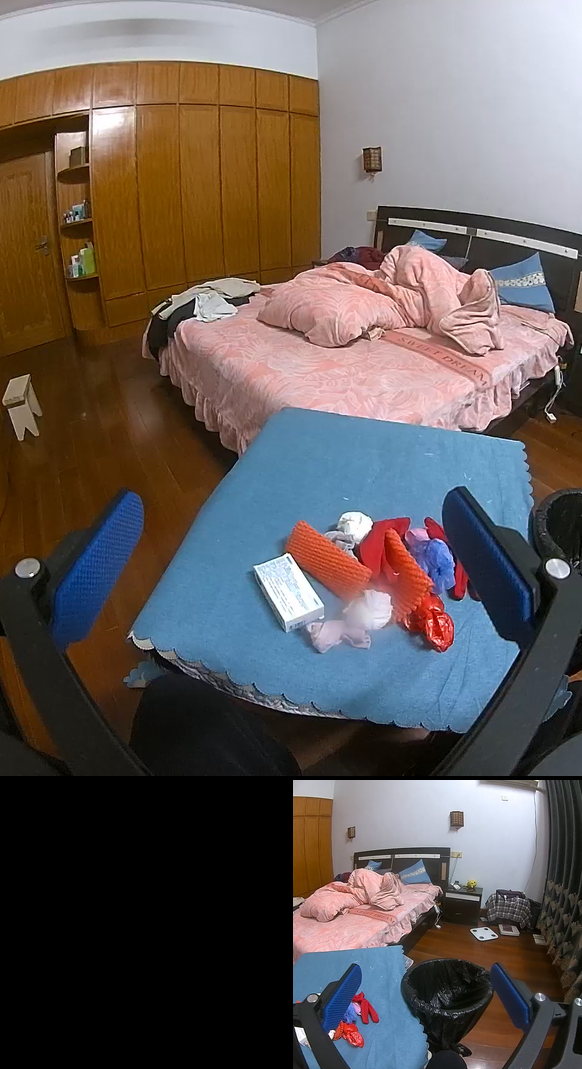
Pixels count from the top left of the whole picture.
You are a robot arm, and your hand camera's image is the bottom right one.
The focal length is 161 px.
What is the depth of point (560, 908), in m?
1.23
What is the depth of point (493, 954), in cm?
154.7
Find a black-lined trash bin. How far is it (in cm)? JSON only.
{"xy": [446, 988], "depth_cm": 69.5}
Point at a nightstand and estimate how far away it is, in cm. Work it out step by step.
Position in the image: (463, 903)
Opposite edges: (443, 901), (480, 907)
Apparent size = √((480 − 443)² + (907 − 901)²) = 37 px
Actual size ≈ 50.7 cm
Depth = focal length × actual size ÷ apparent size = 161 × 50.7 ÷ 37 = 220.6 cm
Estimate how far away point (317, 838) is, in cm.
263.9
